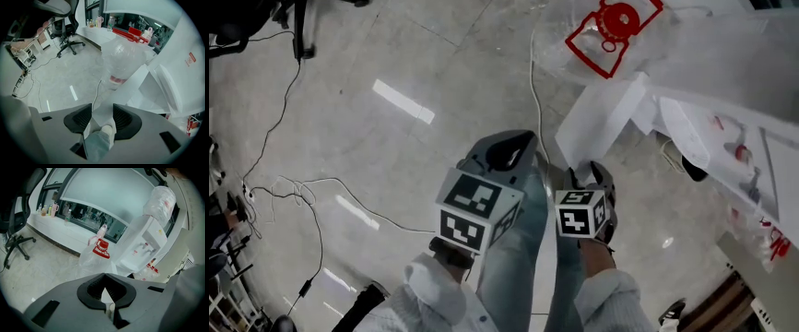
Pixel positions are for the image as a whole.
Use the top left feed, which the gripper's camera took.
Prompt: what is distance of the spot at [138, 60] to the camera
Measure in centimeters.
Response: 19.5 cm

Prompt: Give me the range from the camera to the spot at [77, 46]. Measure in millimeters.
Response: 976 mm

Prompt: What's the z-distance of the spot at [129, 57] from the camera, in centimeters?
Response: 19.5 cm

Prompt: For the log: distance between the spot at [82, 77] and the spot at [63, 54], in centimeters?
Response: 84.4 cm

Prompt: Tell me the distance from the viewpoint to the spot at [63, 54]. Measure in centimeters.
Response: 82.8 cm

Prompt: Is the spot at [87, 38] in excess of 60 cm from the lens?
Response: yes

